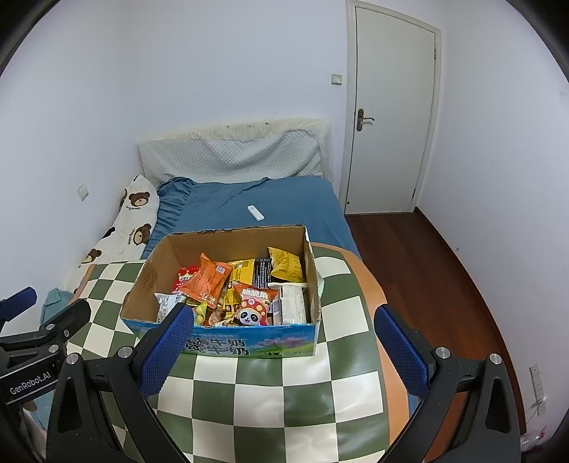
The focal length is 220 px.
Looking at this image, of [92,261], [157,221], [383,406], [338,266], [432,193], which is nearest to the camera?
[383,406]

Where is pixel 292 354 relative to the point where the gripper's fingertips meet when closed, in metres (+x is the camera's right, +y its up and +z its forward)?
(0.018, -0.143, 0.194)

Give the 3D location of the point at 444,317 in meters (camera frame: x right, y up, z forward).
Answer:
(1.068, -0.486, 1.079)

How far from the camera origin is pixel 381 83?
1201 millimetres

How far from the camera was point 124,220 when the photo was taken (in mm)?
1064

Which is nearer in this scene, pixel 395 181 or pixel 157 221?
pixel 157 221

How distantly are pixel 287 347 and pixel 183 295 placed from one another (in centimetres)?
22.3

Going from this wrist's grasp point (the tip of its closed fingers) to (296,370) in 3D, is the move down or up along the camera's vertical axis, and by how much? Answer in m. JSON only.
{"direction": "down", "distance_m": 0.168}

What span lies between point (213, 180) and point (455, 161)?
1916 millimetres

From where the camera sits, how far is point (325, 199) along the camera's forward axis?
1306mm

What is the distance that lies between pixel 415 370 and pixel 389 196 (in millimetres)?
2073

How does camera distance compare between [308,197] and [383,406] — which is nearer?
[383,406]

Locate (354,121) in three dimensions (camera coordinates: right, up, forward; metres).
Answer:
(0.555, 0.911, 1.411)

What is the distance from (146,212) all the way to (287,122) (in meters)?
1.09

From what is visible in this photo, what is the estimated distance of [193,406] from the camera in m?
0.27

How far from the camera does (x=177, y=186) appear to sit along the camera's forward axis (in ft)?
4.64

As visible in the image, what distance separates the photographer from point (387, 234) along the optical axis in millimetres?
1724

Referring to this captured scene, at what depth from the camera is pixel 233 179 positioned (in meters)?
1.50

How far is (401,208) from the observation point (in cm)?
193.4

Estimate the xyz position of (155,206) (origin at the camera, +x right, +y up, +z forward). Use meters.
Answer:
(-0.801, 0.237, 1.235)

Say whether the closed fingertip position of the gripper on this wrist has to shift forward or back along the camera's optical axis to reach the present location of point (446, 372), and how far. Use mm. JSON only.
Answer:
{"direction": "back", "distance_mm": 77}

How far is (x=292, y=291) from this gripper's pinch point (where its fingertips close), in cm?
27.3

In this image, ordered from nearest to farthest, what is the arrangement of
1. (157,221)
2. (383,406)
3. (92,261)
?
(383,406)
(92,261)
(157,221)

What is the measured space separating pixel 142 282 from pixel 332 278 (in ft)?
1.27

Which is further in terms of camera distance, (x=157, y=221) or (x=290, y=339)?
(x=157, y=221)

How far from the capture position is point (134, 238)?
1.03m

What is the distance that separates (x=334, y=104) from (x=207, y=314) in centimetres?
156.1
